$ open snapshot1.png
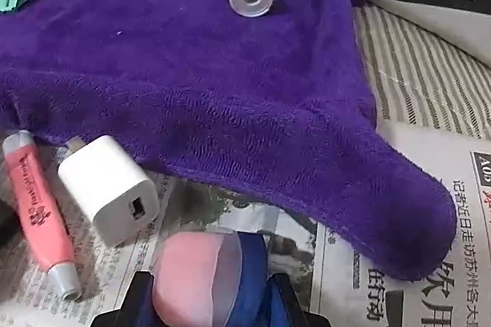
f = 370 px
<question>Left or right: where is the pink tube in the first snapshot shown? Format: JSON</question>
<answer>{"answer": "left"}</answer>
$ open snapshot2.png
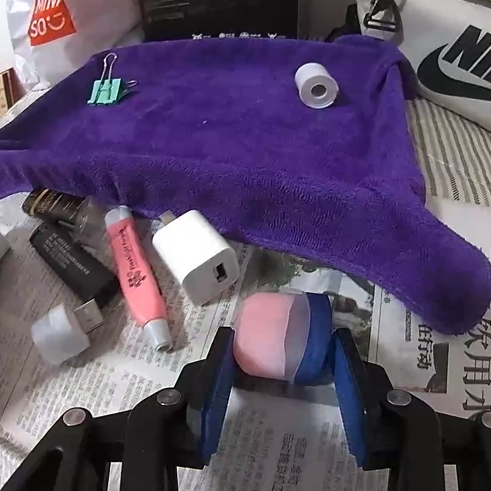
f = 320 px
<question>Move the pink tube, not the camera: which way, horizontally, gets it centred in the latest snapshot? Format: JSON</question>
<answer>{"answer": "right"}</answer>
